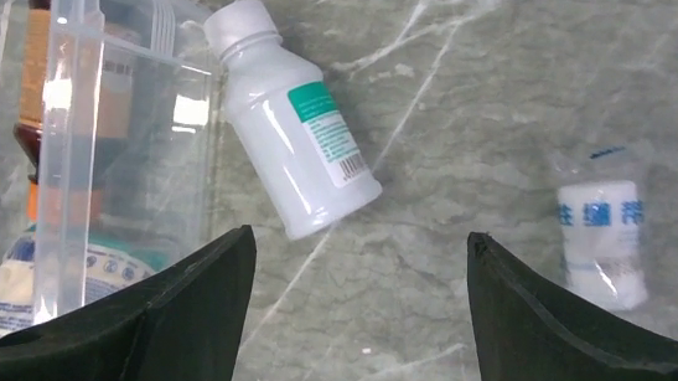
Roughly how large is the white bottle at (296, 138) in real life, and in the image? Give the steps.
Physical size ~ 9.8 cm
Edges: (228, 7), (338, 219)
Size in the image = sqrt((338 - 228)**2 + (219 - 7)**2) = 239 px
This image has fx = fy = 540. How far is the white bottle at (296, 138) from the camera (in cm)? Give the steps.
Distance from the camera = focal length * physical size / size in the image = 540 * 9.8 / 239 = 22.1 cm
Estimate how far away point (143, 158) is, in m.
0.265
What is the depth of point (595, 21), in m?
0.246
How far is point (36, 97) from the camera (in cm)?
21.8
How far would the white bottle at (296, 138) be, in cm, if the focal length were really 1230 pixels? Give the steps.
Distance from the camera = focal length * physical size / size in the image = 1230 * 9.8 / 239 = 50.4 cm
